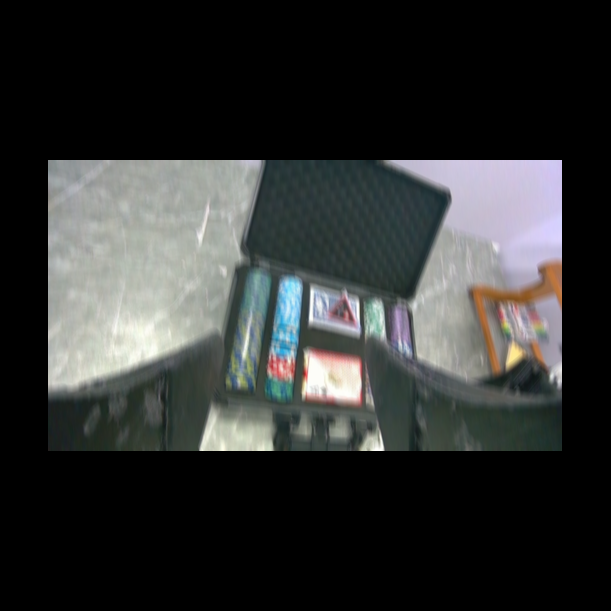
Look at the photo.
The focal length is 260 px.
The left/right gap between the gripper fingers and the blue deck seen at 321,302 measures 3cm right.
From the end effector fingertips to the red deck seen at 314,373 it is 23cm.
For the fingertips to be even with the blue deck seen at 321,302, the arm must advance 19cm.
